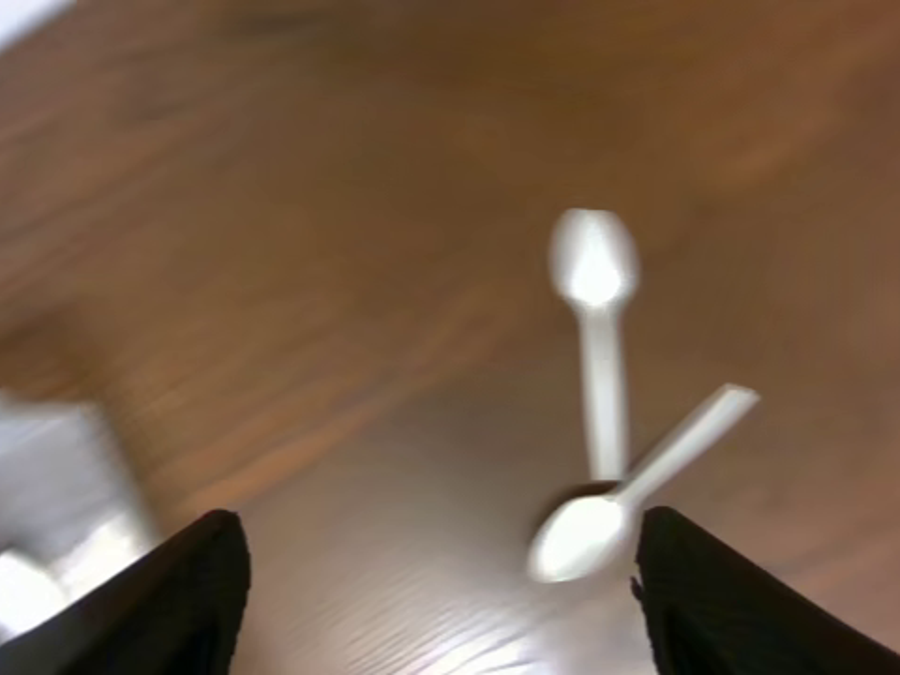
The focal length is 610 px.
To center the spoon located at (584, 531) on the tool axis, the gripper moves 3.6 inches to the right and 7.7 inches down.
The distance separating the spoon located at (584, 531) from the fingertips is 12.1 inches.
